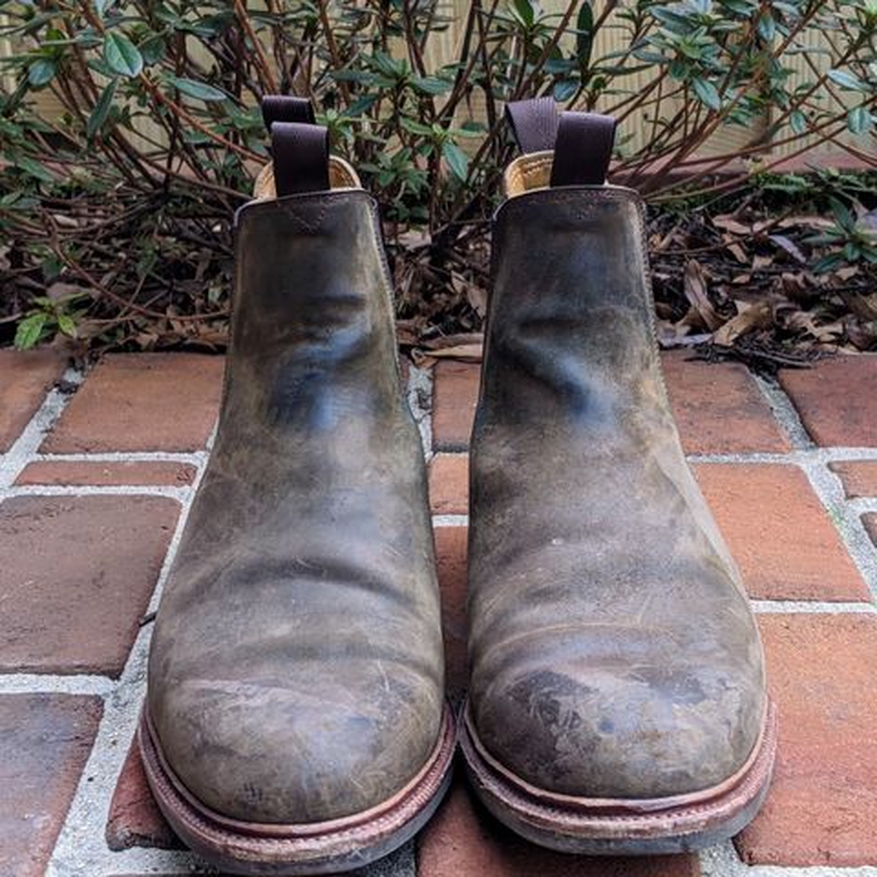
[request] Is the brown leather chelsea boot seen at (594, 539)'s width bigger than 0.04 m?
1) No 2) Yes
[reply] 2
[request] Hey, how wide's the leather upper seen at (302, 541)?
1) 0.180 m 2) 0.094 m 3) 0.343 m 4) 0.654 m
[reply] 2
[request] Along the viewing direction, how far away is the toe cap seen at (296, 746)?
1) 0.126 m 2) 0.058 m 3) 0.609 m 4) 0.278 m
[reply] 3
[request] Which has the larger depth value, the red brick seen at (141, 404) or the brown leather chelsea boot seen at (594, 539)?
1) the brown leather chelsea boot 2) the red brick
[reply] 2
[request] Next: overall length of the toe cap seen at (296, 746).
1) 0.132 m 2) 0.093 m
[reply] 2
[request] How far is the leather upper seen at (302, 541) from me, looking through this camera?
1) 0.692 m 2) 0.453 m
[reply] 1
